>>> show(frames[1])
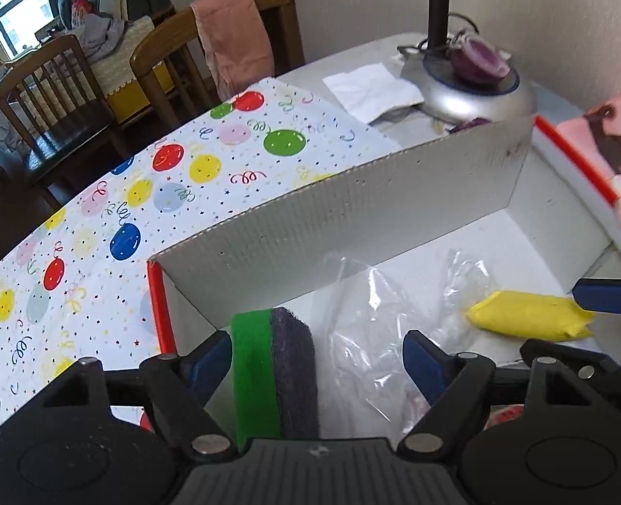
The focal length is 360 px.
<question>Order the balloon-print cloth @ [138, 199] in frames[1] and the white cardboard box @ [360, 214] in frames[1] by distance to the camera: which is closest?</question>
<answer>white cardboard box</answer>
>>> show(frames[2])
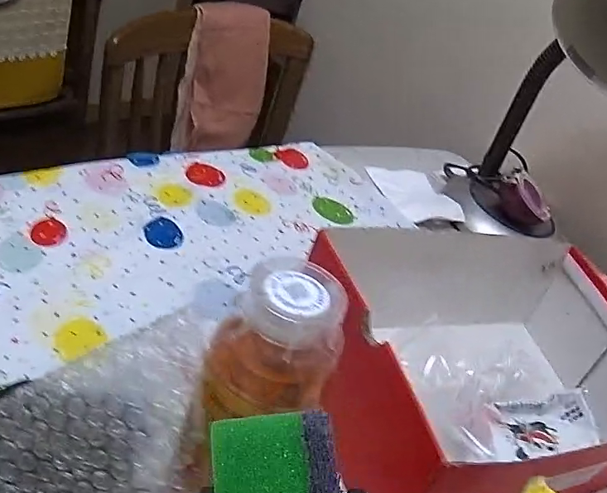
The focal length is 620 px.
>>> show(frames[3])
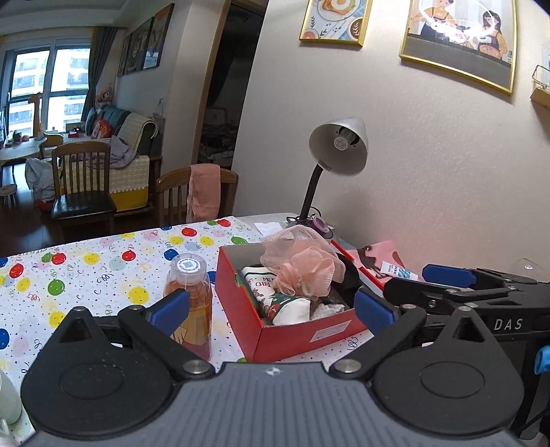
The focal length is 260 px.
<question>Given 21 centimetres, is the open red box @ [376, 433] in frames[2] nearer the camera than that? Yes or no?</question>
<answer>no</answer>
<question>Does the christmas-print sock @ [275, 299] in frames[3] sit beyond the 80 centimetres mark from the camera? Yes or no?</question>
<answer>no</answer>
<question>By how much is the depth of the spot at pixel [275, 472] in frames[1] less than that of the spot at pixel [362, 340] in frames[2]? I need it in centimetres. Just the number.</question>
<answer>34.2</answer>
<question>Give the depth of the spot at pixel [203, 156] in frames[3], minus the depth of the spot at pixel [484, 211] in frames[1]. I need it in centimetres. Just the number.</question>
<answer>307.8</answer>
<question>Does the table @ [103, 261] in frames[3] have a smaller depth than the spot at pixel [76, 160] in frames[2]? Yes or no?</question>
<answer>yes</answer>
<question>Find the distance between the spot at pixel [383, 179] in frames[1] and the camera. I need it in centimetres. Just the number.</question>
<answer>21.5</answer>
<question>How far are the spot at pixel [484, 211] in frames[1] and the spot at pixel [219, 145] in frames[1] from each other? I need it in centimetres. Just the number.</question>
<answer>29.3</answer>
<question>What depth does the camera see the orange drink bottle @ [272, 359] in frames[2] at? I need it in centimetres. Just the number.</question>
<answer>26.7</answer>
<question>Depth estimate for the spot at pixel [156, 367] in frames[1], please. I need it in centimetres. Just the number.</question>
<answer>9.1</answer>
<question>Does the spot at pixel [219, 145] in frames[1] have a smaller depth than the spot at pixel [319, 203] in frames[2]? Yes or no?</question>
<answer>yes</answer>
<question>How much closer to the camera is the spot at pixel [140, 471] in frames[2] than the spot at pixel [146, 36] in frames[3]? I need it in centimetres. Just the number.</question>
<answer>172.8</answer>
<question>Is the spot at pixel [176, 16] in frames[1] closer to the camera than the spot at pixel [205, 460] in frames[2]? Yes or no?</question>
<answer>no</answer>
